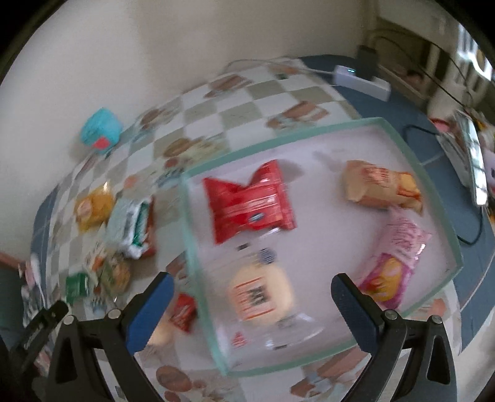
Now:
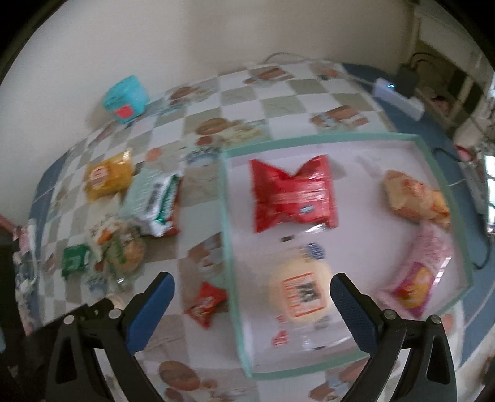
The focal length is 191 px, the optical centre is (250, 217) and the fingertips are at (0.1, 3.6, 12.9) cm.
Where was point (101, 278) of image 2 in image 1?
[100, 300]
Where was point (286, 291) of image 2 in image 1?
[237, 296]
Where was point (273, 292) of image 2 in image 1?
[230, 298]
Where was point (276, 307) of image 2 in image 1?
[233, 311]
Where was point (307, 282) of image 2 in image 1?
[257, 287]
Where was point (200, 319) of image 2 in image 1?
[181, 326]
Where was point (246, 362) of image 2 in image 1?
[220, 362]
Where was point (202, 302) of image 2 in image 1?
[180, 311]
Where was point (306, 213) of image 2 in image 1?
[257, 220]
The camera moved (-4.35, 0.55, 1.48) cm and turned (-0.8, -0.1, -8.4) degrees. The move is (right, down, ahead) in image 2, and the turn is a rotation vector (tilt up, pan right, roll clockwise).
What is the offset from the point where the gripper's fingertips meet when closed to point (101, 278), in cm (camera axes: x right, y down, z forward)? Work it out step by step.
In image 1: (100, 300)
Lens distortion: too large to triangulate
Depth by eye ≈ 20.0 cm
Right of the camera ≈ -21.2 cm
Down from the camera ≈ 8.7 cm
From the fingertips = (right, down, depth) − fingertips = (-21.2, 8.7, 20.0) − (0.1, 3.6, 12.9) = (-21.3, 5.1, 7.1) cm
Between the fingers? no
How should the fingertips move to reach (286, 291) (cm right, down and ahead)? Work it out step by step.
In image 1: (237, 296)
Lens distortion: small
Corrected for the turn = (237, 296) rotated by (0.8, 0.1, 8.4) degrees = (226, 290)
Parallax in x = 226 − 286 = -60 px
Pixels from centre = 226 − 250 = -24 px
Depth = (focal length × move right − pixels from centre × move ahead) ÷ parallax = (191 × (-4.35) − (-24) × 1.48) ÷ (-60) = (-830.85 − (-35.52)) ÷ (-60) = -795.33 ÷ (-60) = 13.3 cm
Right of the camera ≈ 2.7 cm
Down from the camera ≈ 5.4 cm
From the fingertips = (right, down, depth) − fingertips = (2.7, 5.4, 13.3) − (0.1, 3.6, 12.9) = (2.6, 1.8, 0.4) cm
Between the fingers? no
